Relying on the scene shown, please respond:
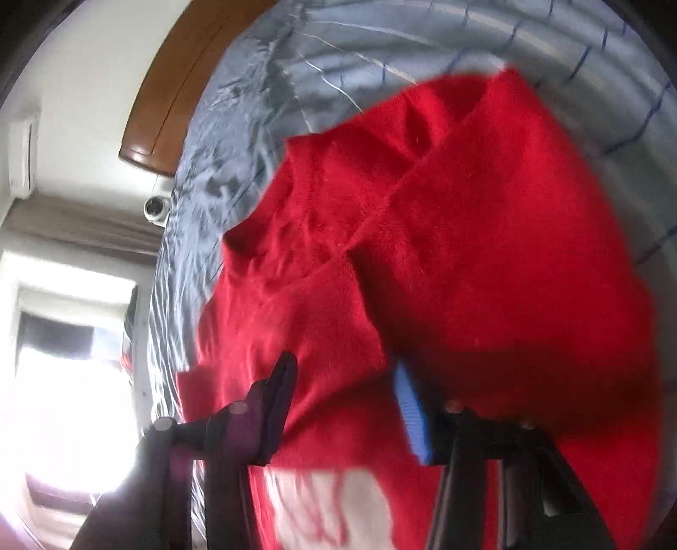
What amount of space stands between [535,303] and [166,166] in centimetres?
204.2

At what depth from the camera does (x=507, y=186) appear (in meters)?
0.08

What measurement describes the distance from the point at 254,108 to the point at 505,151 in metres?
0.52

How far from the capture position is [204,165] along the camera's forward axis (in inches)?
25.51

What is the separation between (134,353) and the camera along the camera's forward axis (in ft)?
5.07

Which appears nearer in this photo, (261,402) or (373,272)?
(261,402)

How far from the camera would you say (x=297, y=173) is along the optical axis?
17.6cm

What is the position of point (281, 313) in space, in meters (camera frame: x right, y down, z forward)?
(-0.036, 0.015, 0.152)

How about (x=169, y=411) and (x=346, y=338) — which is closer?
(x=346, y=338)

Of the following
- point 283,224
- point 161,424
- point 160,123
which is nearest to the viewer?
point 161,424

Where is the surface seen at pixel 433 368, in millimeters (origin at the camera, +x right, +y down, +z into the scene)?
(36, 31, 95)

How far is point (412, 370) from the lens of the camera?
0.10 metres

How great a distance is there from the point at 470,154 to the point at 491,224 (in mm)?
35

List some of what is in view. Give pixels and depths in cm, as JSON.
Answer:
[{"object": "sweater", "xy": [487, 262], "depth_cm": 8.5}]

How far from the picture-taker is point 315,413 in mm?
123

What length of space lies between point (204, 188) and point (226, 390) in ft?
1.61

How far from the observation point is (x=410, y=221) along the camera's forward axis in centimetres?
10.9

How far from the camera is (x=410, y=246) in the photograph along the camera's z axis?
10.8 centimetres
